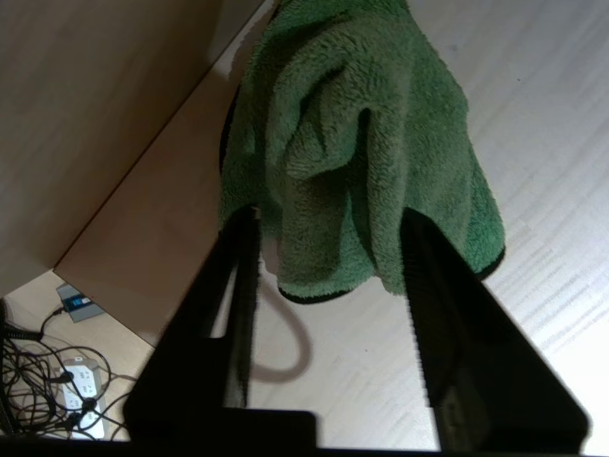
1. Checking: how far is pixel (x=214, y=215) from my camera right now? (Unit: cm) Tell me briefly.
Roughly 22.6 cm.
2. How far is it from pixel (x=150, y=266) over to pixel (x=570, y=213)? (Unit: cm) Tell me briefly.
24.1 cm or so.
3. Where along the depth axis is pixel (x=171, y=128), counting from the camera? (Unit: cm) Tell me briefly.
About 21.5 cm from the camera.
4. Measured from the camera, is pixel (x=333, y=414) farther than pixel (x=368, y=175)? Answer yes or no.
Yes
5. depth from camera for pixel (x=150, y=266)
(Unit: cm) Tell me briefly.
Somewhere near 23.1 cm.
